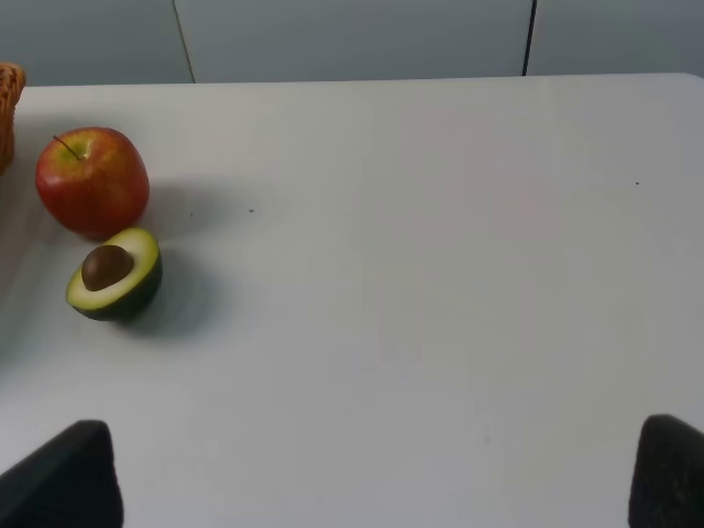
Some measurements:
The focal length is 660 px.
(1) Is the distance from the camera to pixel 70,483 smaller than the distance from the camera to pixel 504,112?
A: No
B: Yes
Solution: B
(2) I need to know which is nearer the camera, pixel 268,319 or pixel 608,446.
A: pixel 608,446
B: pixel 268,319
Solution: A
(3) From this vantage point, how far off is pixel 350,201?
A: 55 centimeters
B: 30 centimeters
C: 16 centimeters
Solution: A
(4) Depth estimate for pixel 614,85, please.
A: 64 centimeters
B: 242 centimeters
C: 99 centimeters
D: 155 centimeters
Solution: A
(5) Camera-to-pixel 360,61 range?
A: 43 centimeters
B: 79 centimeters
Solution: B
